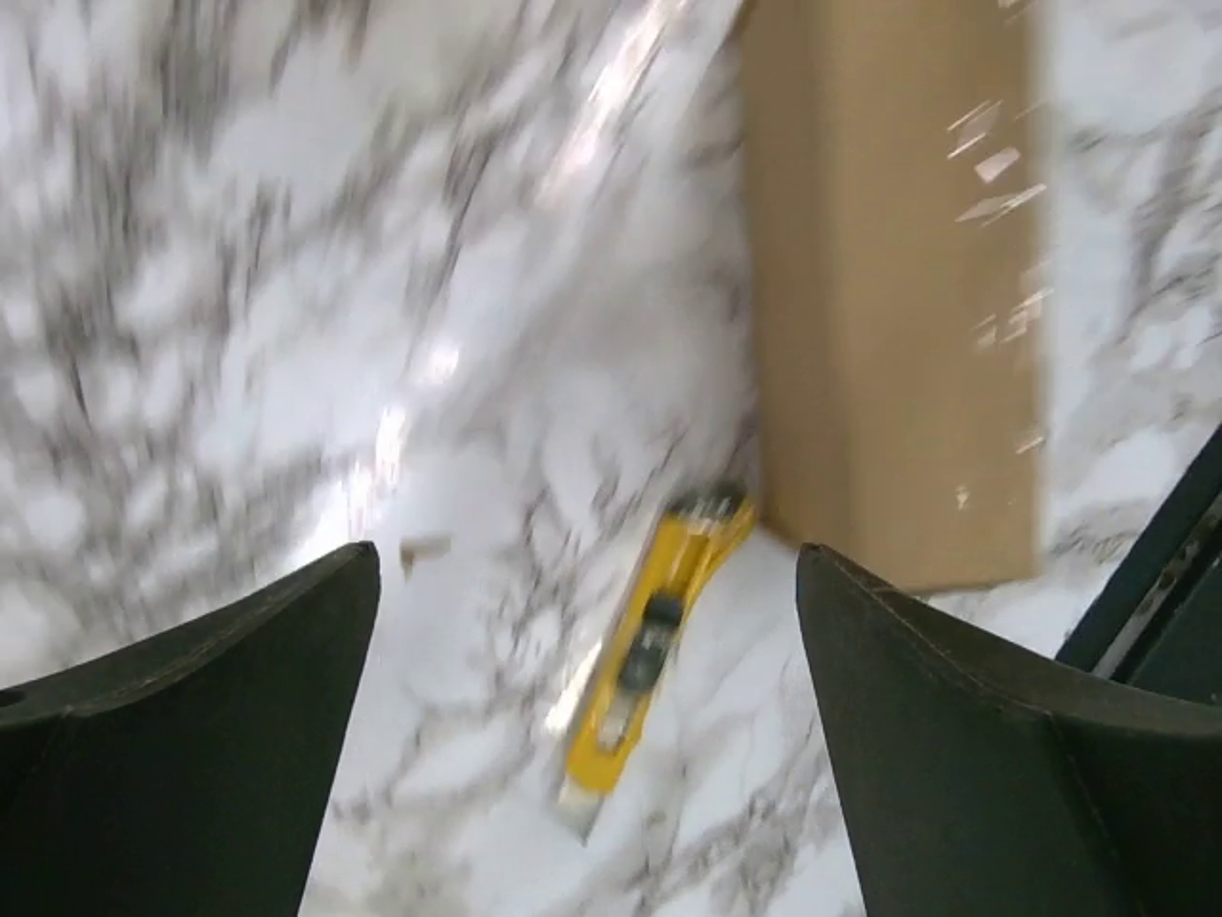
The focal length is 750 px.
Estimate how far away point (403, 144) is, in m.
0.255
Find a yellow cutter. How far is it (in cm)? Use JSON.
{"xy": [707, 524], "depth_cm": 27.9}
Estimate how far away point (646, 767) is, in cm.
29.8
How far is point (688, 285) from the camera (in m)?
0.275
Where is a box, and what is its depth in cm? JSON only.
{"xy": [892, 190], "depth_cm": 18.3}
